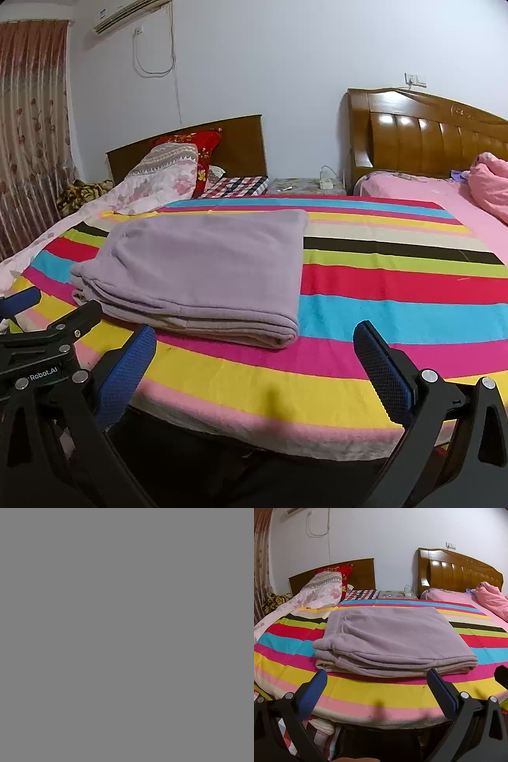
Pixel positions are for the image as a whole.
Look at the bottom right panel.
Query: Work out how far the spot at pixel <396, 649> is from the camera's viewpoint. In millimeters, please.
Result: 196
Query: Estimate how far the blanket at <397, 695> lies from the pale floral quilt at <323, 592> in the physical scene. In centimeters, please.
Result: 124.5
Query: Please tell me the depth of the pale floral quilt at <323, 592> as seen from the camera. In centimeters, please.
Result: 110.1
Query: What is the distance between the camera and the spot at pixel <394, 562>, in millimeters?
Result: 1416
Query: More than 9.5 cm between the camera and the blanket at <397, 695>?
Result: Yes
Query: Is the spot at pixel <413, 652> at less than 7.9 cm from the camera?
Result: No
